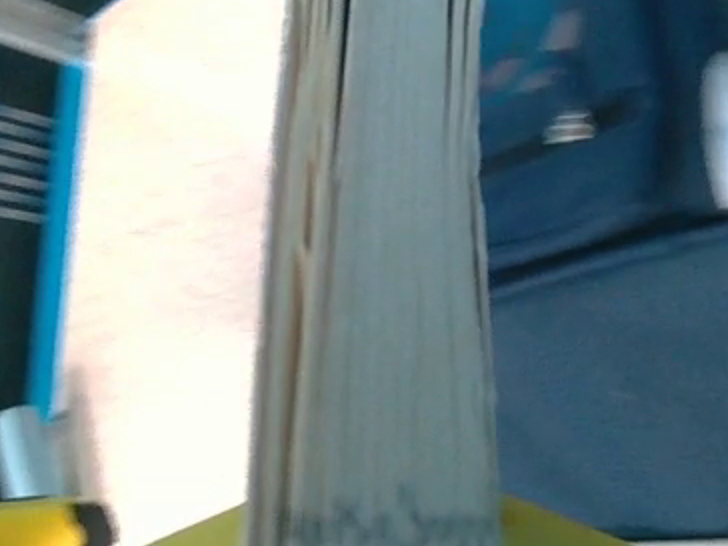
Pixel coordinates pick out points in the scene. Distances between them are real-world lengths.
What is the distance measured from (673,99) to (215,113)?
0.421m

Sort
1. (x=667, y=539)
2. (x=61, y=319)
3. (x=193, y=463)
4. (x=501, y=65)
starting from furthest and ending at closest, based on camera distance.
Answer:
(x=61, y=319)
(x=193, y=463)
(x=501, y=65)
(x=667, y=539)

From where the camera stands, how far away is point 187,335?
598mm

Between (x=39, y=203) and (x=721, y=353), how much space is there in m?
0.760

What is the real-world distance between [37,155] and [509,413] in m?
0.707

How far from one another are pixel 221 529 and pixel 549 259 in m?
0.246

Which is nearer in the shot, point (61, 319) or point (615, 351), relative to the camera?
point (615, 351)

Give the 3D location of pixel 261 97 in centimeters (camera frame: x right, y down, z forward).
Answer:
(-7.7, -13.1, 57.7)

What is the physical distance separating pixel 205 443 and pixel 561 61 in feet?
1.228

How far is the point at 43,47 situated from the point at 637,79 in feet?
2.427

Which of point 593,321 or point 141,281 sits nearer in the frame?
point 593,321

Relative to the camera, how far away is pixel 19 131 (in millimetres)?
838

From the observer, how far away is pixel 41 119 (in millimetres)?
858

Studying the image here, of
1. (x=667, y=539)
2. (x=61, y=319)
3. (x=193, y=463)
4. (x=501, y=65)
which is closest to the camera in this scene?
(x=667, y=539)

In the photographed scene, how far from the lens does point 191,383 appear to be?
584 millimetres

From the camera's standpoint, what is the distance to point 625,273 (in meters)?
0.277

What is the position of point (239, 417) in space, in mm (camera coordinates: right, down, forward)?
(-84, 96, 535)

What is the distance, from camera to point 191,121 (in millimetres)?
644

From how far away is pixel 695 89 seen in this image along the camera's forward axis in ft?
0.876

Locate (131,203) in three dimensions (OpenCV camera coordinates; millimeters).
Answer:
(-207, -63, 696)

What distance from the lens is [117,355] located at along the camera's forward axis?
0.670 m

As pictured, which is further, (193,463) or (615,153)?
(193,463)

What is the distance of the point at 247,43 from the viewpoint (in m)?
0.602
